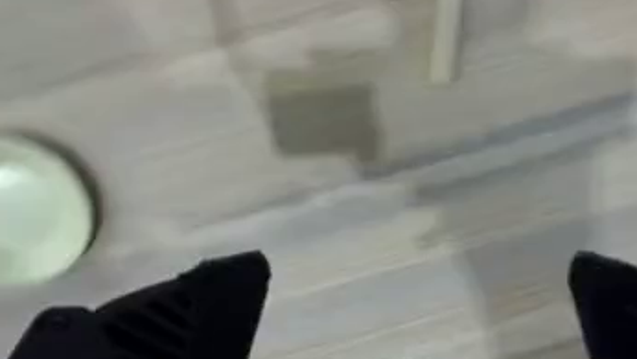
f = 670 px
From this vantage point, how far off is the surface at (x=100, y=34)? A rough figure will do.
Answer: Somewhere near 35 centimetres.
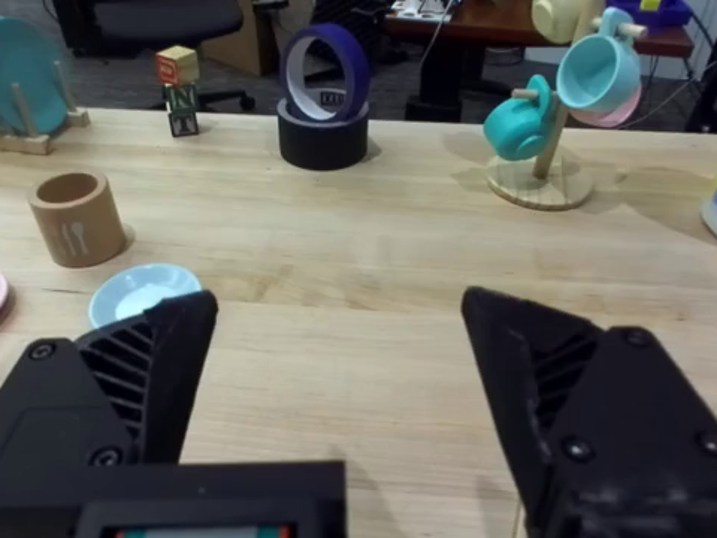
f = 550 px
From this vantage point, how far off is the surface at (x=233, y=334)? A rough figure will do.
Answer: Somewhere near 38 centimetres.
